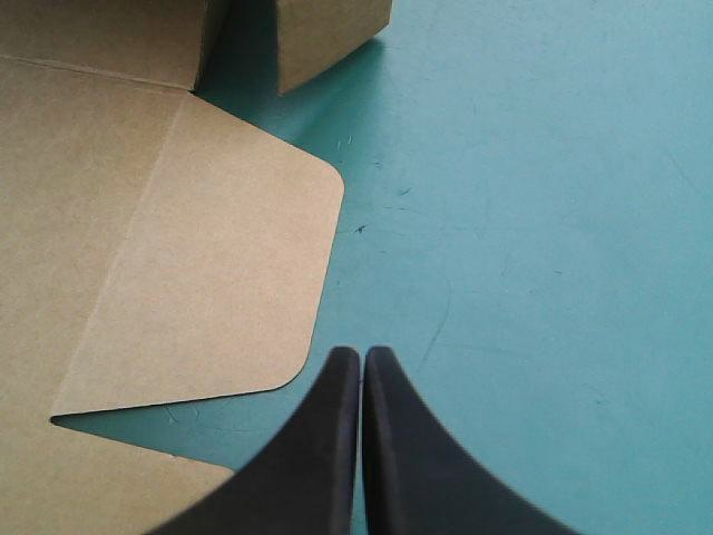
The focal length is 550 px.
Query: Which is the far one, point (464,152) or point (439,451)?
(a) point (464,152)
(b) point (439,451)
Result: (a)
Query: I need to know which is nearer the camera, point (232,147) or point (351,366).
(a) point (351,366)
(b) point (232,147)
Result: (a)
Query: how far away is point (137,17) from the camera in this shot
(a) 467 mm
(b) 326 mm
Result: (b)
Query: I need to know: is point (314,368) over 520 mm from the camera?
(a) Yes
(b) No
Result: (b)
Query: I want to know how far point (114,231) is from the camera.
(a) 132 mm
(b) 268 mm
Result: (b)
